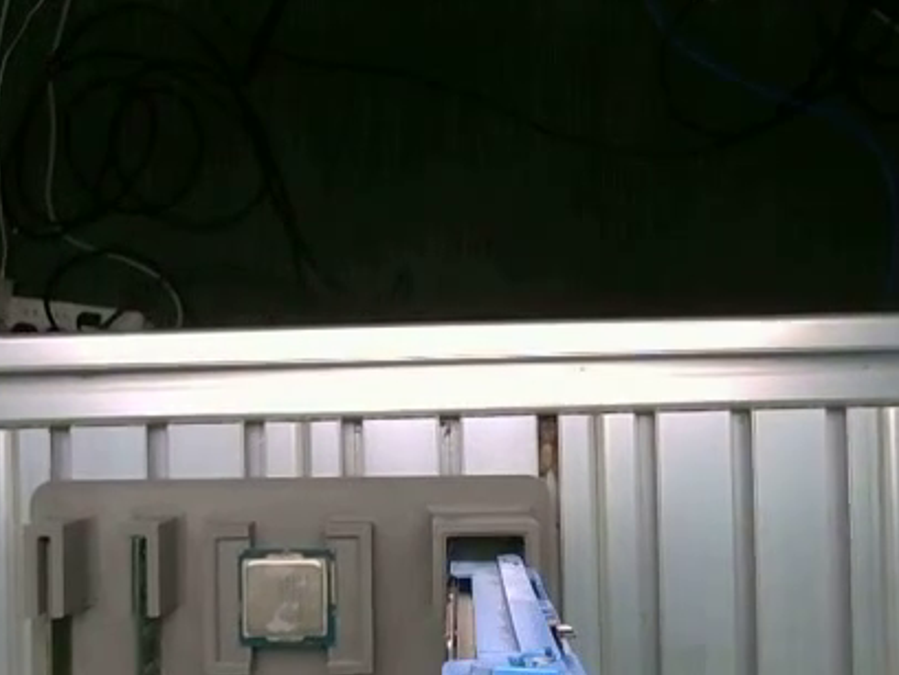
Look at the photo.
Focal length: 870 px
Query: Compared to 2 centimetres, is the processor chip wider?
1) Yes
2) No
Result: 1)
Query: Need depth of the grey holder from the camera.
1) 35 centimetres
2) 20 centimetres
Result: 1)
